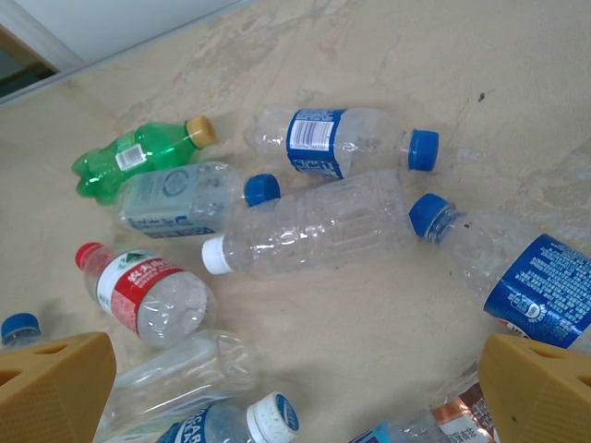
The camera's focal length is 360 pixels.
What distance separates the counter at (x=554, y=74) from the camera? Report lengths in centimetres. 28.4 cm
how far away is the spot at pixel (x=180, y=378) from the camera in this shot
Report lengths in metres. 0.243 m
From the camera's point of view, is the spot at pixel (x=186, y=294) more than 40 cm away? no
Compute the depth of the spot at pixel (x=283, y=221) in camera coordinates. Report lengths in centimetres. 26.0 cm
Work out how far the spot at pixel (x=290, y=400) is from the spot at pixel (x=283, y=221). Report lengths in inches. 5.2 in
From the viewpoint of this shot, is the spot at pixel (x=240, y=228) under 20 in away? yes
